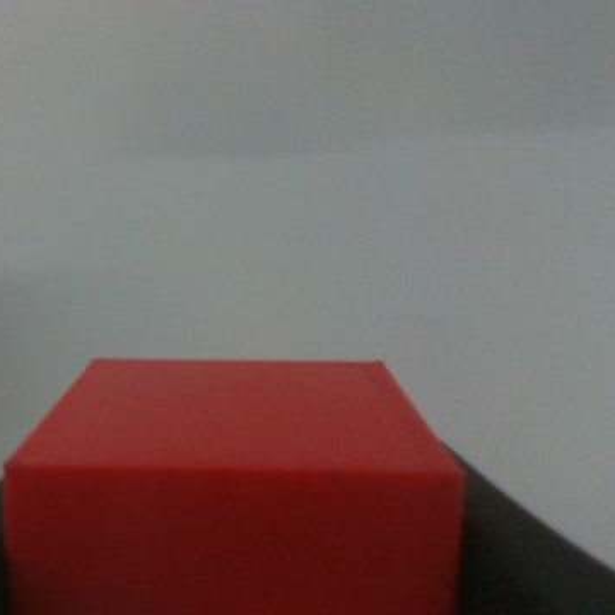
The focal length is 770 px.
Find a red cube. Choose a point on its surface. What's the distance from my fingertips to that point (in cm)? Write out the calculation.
Where the fingertips would meet: pixel (233, 509), depth: about 11.9 cm
Red cube: pixel (233, 487), depth: about 9.3 cm
Forward = object depth - fingertip depth = 9.3 - 11.9 = -2.6 cm
Right of the fingertips: about -0.1 cm
Down from the fingertips: about -1.0 cm
Distance = sqrt(forward^2 + right^2 + down^2) = sqrt((-2.6)^2 + (-0.1)^2 + (-1.0)^2) = 2.8 cm
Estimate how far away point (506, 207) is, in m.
0.226
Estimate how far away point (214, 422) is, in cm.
11.6
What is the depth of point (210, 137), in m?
0.227
